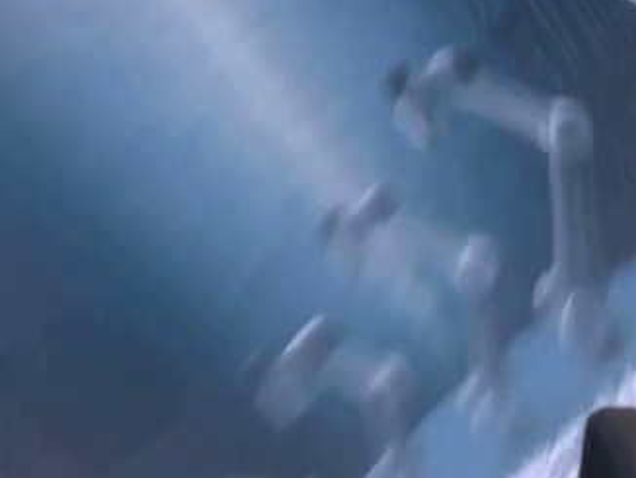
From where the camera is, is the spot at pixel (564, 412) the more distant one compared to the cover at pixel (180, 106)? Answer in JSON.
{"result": true}
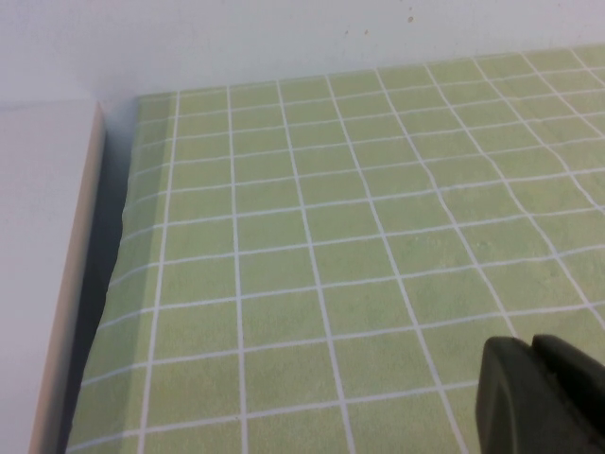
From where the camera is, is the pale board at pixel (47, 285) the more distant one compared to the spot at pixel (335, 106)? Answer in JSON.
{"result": false}
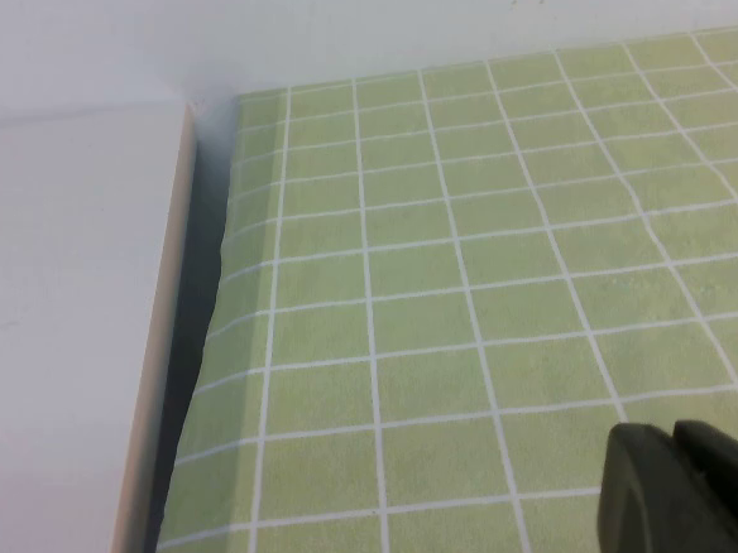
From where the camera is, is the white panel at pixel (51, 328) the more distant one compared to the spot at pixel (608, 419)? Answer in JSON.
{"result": true}
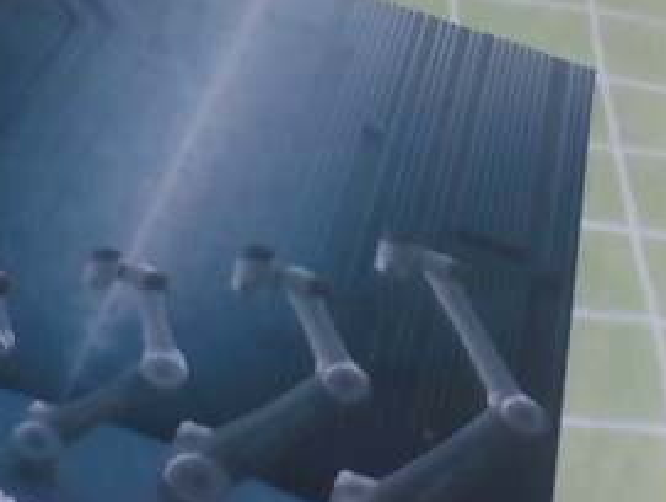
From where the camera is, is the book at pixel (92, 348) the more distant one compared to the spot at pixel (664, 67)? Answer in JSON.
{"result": false}
